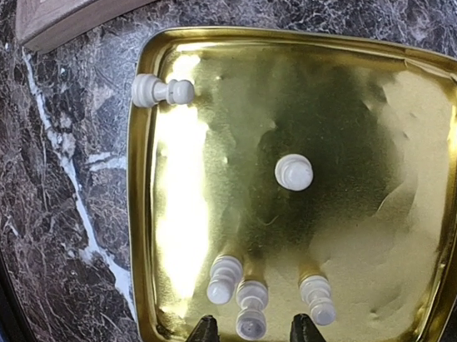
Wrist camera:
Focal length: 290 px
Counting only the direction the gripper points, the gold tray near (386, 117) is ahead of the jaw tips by 6.5 cm.
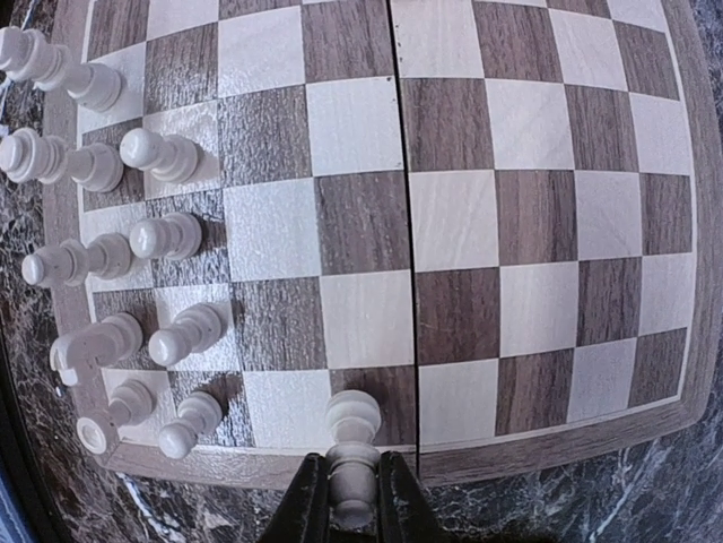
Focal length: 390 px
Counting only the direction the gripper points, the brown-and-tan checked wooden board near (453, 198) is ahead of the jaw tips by 5.1 cm.
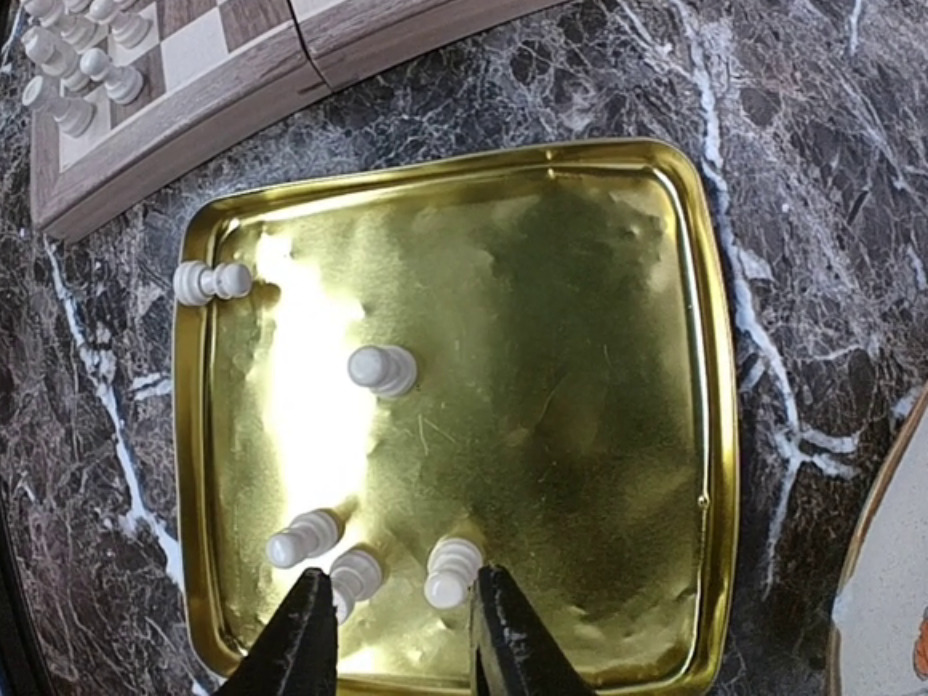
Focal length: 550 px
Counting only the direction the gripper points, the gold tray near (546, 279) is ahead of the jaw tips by 8.9 cm.
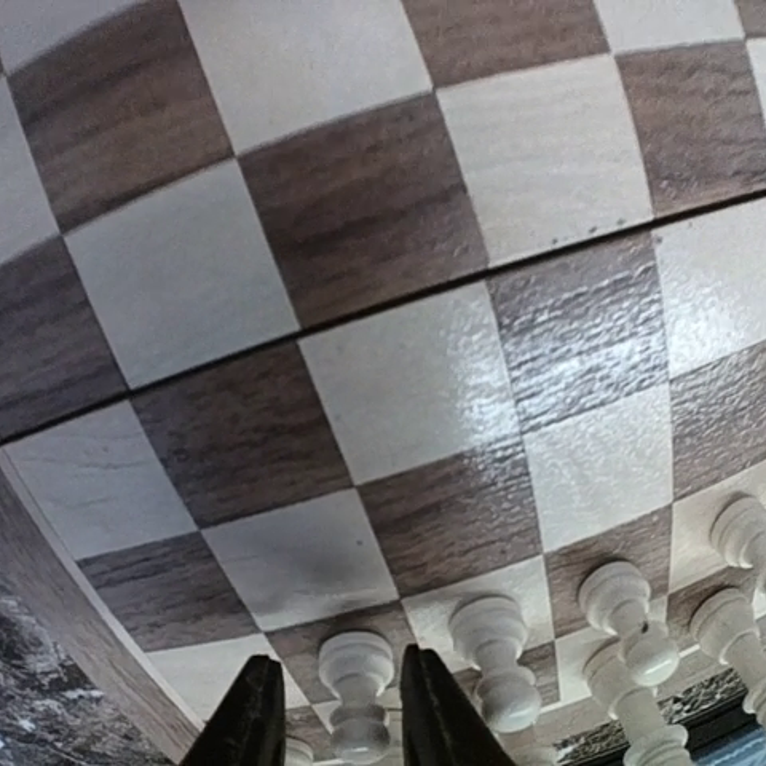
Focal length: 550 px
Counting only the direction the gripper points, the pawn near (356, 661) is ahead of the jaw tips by 1.0 cm.
